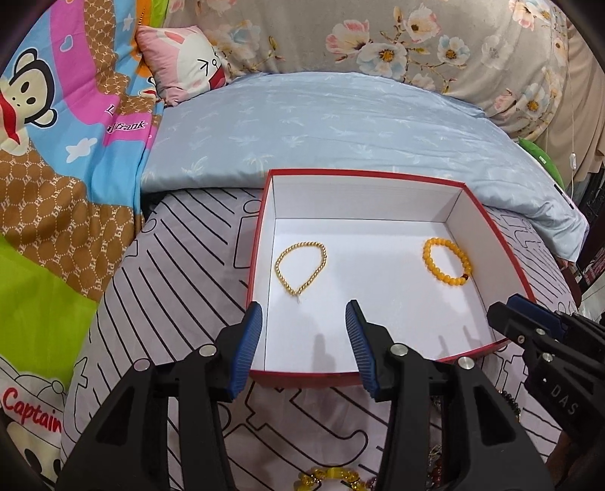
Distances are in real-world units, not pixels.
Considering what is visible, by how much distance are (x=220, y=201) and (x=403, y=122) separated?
1.443 ft

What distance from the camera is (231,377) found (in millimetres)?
67

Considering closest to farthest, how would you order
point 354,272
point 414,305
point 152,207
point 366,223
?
point 414,305, point 354,272, point 366,223, point 152,207

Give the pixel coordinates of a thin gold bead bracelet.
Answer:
(302,270)

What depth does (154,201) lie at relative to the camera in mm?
305

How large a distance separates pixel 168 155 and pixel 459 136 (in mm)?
659

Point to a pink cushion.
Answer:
[185, 56]

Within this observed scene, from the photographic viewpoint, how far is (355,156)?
0.31 m

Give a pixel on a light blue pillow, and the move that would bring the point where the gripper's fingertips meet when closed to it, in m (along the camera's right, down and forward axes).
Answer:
[321, 124], offset (0.035, -0.257, 0.257)

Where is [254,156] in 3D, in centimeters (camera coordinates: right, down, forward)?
(-6.5, -12.0, 29.5)

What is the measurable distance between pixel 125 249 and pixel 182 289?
0.470 feet

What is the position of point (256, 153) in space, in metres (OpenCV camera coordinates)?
(-0.065, -0.128, 0.302)

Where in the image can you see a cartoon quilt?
(56,150)

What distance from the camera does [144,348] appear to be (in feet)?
0.50

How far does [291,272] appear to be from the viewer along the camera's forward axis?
215mm

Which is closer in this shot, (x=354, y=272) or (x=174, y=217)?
(x=354, y=272)

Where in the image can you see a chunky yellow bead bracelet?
(447, 261)

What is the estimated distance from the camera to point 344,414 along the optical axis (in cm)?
13.3

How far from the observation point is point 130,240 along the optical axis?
0.854ft

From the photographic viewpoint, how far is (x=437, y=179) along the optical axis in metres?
0.23

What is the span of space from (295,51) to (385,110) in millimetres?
549

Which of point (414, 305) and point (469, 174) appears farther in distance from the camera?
point (469, 174)
